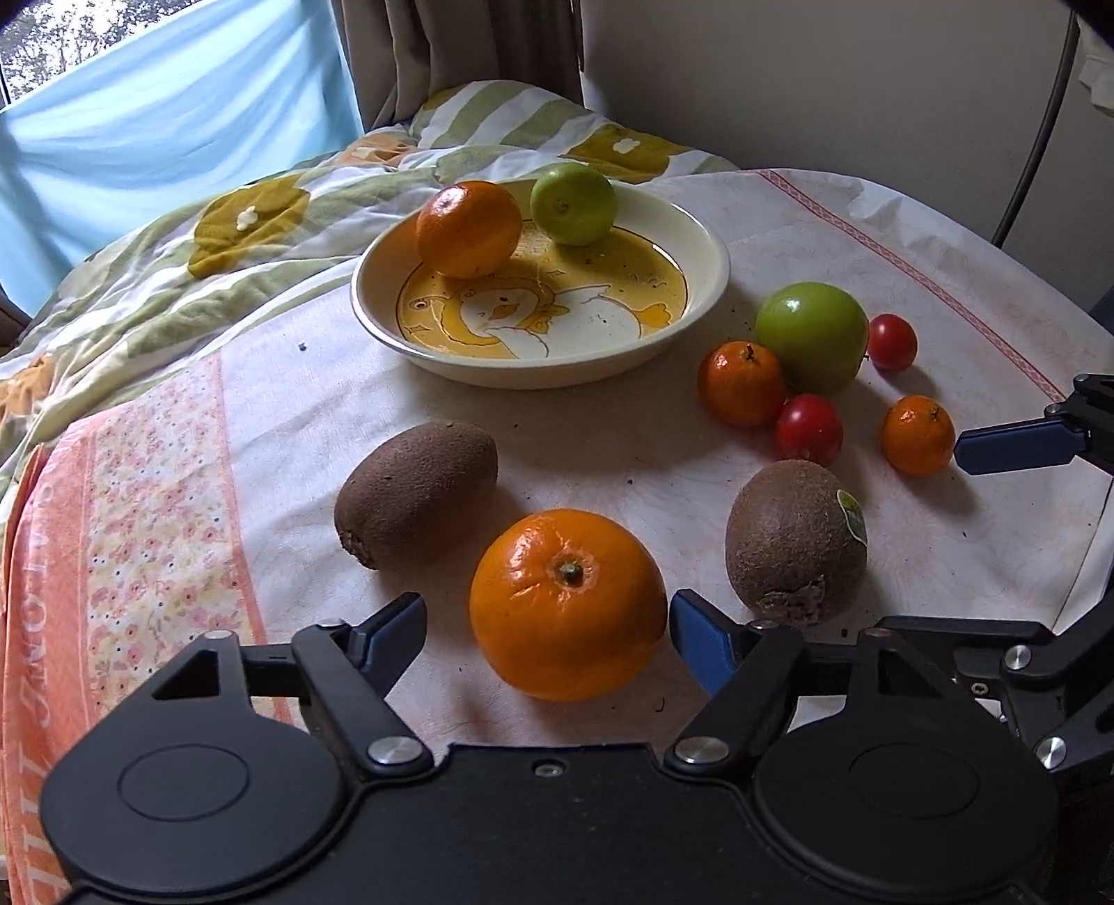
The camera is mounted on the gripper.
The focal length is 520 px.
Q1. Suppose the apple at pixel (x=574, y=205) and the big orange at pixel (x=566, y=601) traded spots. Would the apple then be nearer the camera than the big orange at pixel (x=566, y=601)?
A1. yes

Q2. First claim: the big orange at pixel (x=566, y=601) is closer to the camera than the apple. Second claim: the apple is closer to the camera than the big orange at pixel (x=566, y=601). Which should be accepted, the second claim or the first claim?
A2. the first claim

